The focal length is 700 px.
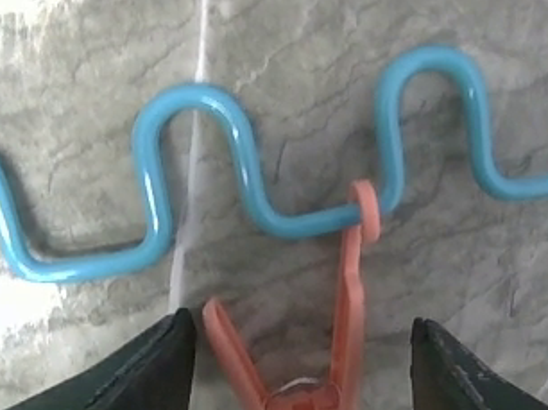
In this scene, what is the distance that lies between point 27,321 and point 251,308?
0.154ft

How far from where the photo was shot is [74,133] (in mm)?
140

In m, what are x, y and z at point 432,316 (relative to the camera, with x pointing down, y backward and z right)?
(0.026, -0.159, 0.037)

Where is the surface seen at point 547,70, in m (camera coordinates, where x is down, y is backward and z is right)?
(-0.028, -0.146, 0.058)

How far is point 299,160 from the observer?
146mm

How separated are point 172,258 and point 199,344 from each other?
21mm

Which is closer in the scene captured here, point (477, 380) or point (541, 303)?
point (477, 380)

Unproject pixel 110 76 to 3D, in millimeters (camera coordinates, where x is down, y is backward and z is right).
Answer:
(-24, -138, -31)

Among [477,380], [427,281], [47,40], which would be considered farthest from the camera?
[427,281]

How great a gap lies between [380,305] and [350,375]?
1.8cm

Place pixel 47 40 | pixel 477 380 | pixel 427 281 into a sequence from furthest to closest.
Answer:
pixel 427 281
pixel 47 40
pixel 477 380

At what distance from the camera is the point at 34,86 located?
137 millimetres

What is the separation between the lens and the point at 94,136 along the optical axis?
0.141 metres

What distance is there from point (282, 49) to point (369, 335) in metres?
0.067

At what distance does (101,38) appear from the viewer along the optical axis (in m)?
0.136

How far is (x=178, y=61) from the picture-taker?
0.455ft

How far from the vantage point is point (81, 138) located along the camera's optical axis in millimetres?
141

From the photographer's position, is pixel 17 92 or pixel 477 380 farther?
pixel 17 92

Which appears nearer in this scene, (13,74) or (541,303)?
(13,74)

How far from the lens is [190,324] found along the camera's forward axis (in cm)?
14.6

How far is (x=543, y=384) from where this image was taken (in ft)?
0.551

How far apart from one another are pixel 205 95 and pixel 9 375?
7.4cm
